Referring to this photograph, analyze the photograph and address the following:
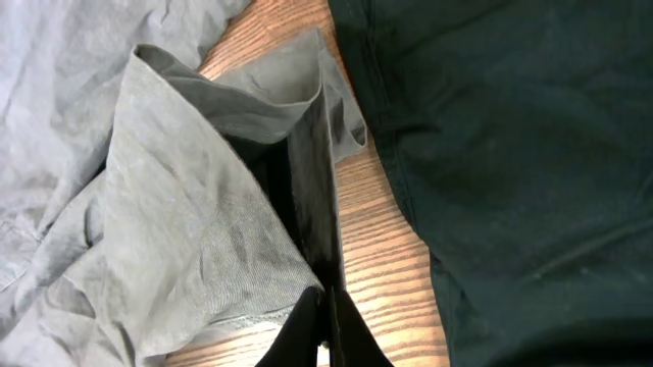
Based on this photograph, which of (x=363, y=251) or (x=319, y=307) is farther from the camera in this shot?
(x=363, y=251)

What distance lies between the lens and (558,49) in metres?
0.17

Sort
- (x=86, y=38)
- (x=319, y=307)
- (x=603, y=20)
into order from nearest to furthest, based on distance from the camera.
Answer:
(x=319, y=307), (x=603, y=20), (x=86, y=38)

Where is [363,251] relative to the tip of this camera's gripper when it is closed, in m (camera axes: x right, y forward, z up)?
(0.029, 0.141, -0.014)

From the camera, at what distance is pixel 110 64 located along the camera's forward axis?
0.847 feet

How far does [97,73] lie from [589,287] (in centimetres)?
37.9

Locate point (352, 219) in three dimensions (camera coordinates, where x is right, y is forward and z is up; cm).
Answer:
(2.0, 23.2, -2.6)

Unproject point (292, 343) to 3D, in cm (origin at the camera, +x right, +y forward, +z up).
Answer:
(-0.6, 6.1, -3.0)

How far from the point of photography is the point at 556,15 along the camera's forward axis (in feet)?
0.54

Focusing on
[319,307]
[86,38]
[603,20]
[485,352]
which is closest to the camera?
[319,307]

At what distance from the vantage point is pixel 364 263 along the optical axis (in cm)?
23.9

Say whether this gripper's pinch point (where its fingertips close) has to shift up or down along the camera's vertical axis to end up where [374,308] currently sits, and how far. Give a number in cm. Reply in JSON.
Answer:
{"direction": "down", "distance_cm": 5.9}

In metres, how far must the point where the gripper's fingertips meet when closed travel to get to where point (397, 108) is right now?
0.14

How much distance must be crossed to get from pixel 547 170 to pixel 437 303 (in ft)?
0.36

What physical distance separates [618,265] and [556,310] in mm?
43

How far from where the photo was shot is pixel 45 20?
0.26 metres

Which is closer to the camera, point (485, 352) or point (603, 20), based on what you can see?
point (603, 20)

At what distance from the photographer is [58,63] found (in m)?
0.27

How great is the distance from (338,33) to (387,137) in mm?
69

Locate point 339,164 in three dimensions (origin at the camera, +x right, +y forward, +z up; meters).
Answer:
(0.011, 0.224, 0.012)

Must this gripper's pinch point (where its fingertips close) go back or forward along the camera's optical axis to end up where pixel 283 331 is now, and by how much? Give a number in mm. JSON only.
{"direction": "back", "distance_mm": 29}

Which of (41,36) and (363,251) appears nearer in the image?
(363,251)

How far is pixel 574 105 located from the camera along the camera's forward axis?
0.17 meters

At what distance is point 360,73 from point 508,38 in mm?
80

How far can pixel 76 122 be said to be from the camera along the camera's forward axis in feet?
0.92

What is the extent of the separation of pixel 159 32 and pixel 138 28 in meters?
0.02

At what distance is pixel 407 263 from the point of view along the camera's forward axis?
23.0cm
